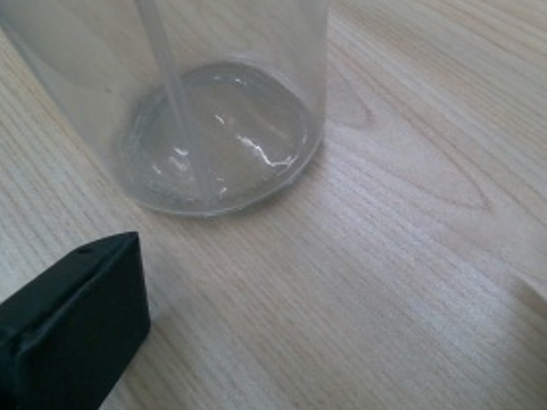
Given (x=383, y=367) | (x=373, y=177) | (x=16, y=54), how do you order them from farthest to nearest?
(x=16, y=54) > (x=373, y=177) > (x=383, y=367)

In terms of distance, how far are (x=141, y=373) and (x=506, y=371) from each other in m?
0.08

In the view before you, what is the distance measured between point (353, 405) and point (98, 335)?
0.166ft

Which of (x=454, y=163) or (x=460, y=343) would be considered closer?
(x=460, y=343)

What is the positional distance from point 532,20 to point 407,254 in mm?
101

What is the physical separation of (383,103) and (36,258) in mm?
101

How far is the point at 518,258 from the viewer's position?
0.10 m

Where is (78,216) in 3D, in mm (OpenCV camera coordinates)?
(-49, 3, 114)

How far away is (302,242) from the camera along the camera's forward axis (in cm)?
10.5

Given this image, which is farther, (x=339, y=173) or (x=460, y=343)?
(x=339, y=173)

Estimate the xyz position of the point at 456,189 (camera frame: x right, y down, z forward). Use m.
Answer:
(0.048, -0.004, 0.109)

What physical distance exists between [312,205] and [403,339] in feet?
0.13

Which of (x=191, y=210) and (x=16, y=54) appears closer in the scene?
(x=191, y=210)

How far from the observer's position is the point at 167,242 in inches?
4.26

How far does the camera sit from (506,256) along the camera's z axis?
9.8 centimetres

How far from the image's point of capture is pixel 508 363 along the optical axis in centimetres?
8.6

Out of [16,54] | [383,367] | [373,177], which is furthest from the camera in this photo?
[16,54]

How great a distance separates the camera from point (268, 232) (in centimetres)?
10.7

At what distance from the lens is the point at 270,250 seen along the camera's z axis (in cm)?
10.5

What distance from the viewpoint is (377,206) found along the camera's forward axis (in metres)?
0.11

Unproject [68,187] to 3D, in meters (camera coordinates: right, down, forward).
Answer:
(-0.054, -0.005, 0.119)

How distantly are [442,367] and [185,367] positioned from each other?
54 millimetres

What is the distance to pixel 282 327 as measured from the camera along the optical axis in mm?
95
